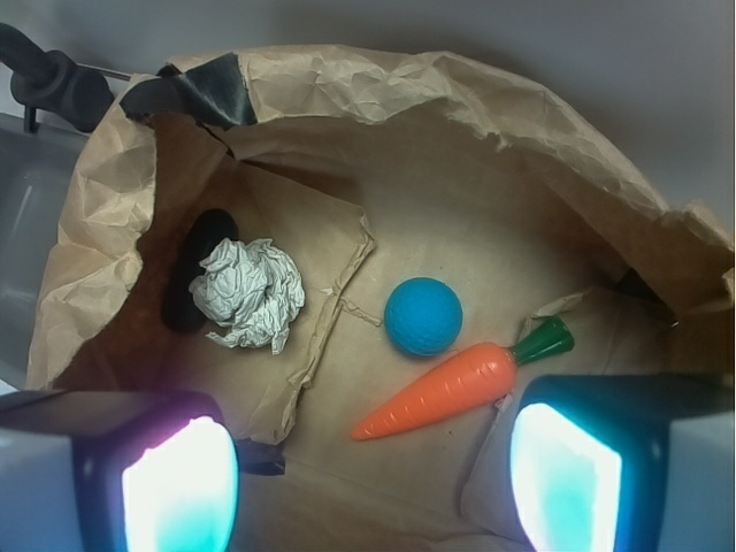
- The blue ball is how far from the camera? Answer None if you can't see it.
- 18.3 cm
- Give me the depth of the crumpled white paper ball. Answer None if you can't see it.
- 17.7 cm
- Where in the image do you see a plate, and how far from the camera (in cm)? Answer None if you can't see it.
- None
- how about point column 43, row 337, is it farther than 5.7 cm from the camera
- yes
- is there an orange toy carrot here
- yes
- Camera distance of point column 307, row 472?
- 21.0 cm
